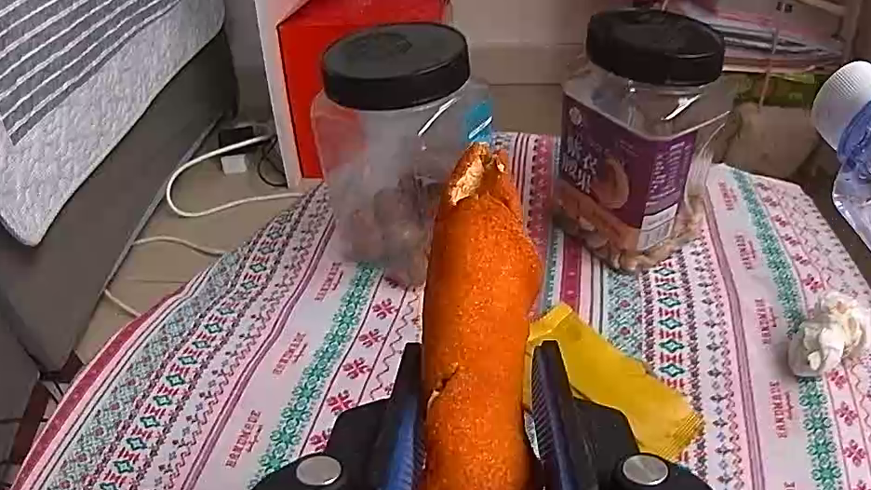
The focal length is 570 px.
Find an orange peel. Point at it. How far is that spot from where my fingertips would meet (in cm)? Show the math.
Where the fingertips would meet: at (481, 370), depth ~ 13.1 cm
Orange peel: at (479, 351), depth ~ 10.0 cm
Ahead = object depth - fingertip depth = 10.0 - 13.1 = -3.1 cm
Right of the fingertips ~ 0.0 cm
Down from the fingertips ~ -1.2 cm
Total distance = sqrt(ahead**2 + right**2 + down**2) = sqrt((-3.1)**2 + 0.0**2 + (-1.2)**2) = 3.3 cm
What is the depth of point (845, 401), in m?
0.300
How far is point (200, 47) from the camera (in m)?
0.936
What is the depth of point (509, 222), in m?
0.117
